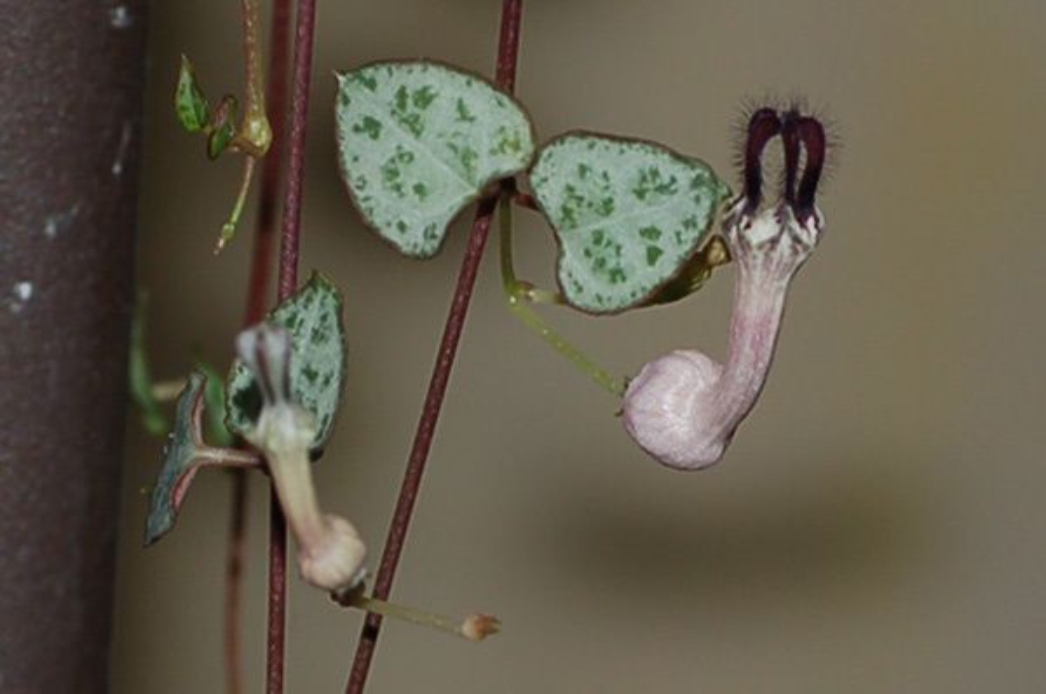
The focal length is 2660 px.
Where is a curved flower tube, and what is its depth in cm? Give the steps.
Location: (767, 265)
Endpoints: (670, 464), (813, 119)
Span in the image = sqrt((813 - 670)^2 + (464 - 119)^2) = 373 px
Physical span ≈ 2.5 cm
Depth = focal length * physical span / span in the image = 2660 * 2.5 / 373 = 17.8 cm
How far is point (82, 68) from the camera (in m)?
0.178
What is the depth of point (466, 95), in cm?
17.8
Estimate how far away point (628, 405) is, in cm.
18.0
